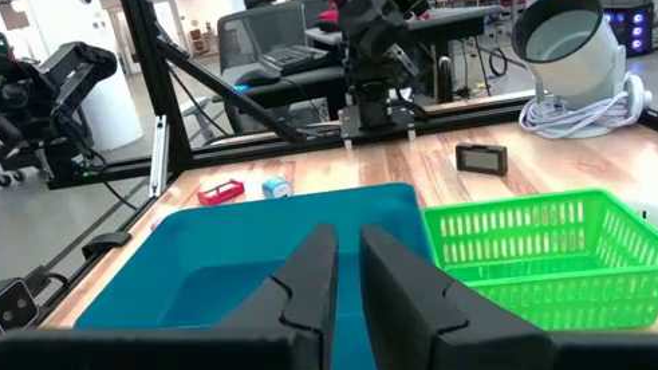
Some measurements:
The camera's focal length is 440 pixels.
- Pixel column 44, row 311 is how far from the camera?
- 0.434 m
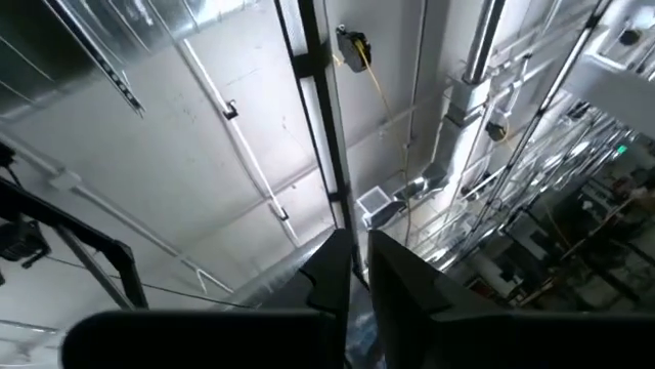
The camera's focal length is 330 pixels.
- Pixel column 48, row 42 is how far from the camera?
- 0.835 m
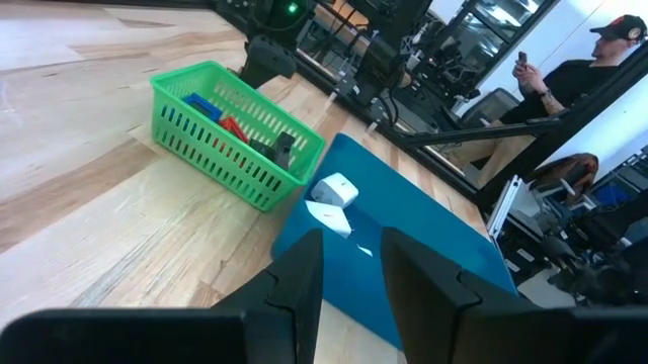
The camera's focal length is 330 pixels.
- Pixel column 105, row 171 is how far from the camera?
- 0.248 m
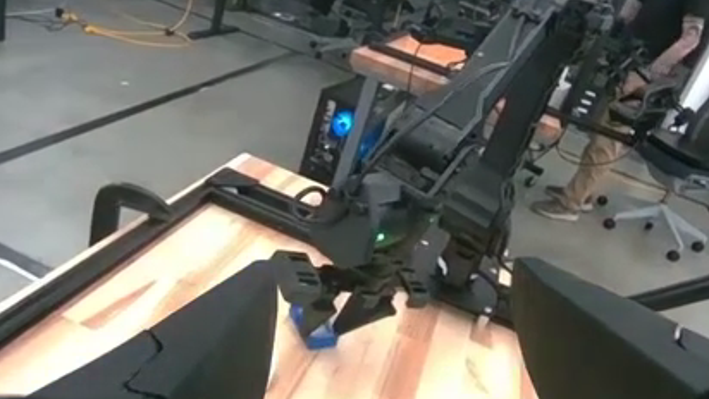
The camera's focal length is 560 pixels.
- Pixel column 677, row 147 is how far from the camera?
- 3.291 m
